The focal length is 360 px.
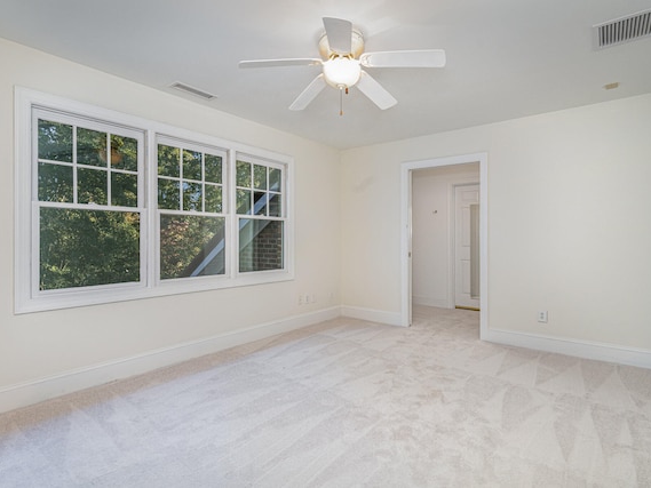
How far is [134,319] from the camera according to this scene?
3.11m

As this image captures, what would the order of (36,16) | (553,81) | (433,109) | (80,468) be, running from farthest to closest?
(433,109)
(553,81)
(36,16)
(80,468)

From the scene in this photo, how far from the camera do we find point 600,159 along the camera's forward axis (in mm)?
3491

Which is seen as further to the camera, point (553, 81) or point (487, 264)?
point (487, 264)

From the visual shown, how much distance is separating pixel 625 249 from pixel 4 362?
5200 millimetres

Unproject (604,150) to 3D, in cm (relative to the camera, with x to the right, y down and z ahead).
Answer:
(273, -92, 347)

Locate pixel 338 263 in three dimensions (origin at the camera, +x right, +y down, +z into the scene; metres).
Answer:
(0.19, 0.30, 5.42)

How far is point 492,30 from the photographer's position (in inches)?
89.1

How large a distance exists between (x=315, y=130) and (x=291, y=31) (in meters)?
2.14

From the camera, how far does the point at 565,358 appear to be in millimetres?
3553

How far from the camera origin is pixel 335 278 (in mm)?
5374

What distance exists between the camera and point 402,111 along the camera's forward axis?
3.71 metres

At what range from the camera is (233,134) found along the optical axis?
3.92m

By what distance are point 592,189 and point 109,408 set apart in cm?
463

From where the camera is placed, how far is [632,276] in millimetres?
3345

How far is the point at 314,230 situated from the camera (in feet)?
16.4

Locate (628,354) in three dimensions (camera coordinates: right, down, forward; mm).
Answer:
(2869, 1051, 3349)

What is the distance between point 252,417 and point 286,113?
2.95 metres

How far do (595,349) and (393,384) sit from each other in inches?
87.4

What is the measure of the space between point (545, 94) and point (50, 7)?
3815mm

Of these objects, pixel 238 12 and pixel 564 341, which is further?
pixel 564 341

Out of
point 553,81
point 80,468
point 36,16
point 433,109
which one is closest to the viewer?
point 80,468

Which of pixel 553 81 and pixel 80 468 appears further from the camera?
pixel 553 81
